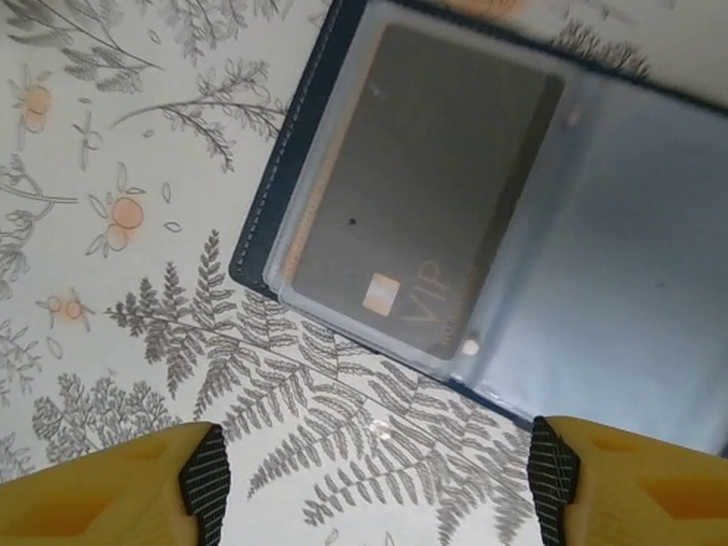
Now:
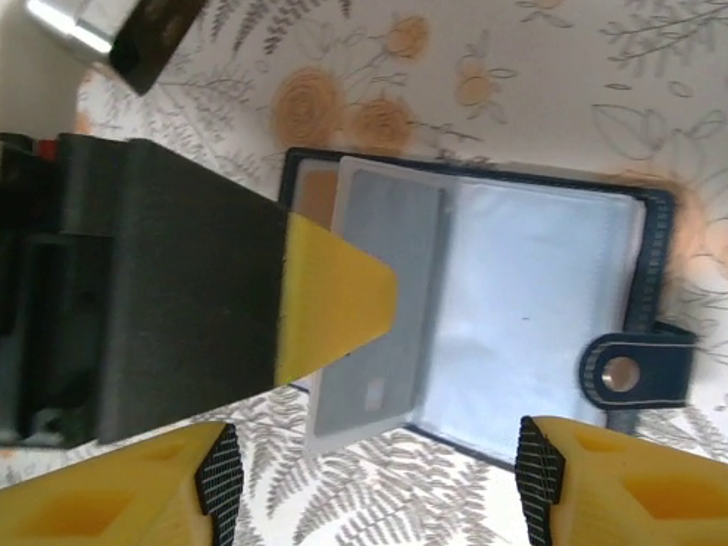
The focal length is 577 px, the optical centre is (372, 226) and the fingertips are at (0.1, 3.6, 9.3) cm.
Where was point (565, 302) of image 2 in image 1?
[722, 274]
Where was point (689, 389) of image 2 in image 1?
out of view
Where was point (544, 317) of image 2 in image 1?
[689, 287]
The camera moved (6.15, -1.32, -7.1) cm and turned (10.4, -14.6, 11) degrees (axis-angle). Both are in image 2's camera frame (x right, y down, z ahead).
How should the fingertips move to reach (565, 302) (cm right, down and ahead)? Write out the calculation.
Same point in image 1: (722, 274)
Lens distortion: small
Without the rotation = (722, 274) rotated by (-10.4, 14.6, -11) degrees = (994, 303)
Shift in x = 994 - 565 = 429 px
Pixels from centre = 994 - 372 = 622 px
Depth = (focal length * move right - pixels from centre * move ahead) / shift = (577 * 6.15 - 622 * (-7.1)) / 429 = (3548.55 - (-4416.2)) / 429 = 7964.75 / 429 = 18.6 cm
Right of the camera = (x - centre x) * depth / focal length = (565 - 372) * 18.6 / 577 = 6.2 cm
Down from the camera = (y - centre y) * depth / focal length = (302 - 226) * 18.6 / 577 = 2.4 cm
From the fingertips = (right, down, depth) - fingertips = (6.2, 2.4, 18.6) - (0.1, 3.6, 9.3) = (6.1, -1.2, 9.3) cm
Between the fingers? no
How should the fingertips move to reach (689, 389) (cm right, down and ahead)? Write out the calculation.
Same point in image 1: out of view, so can't triangulate
Depth by eye: about 16.7 cm
Right of the camera = (x - centre x) * depth / focal length = (689 - 372) * 16.7 / 577 = 9.2 cm
Down from the camera = (y - centre y) * depth / focal length = (389 - 226) * 16.7 / 577 = 4.7 cm
From the fingertips = (right, down, depth) - fingertips = (9.2, 4.7, 16.7) - (0.1, 3.6, 9.3) = (9.1, 1.1, 7.4) cm
Between the fingers? no
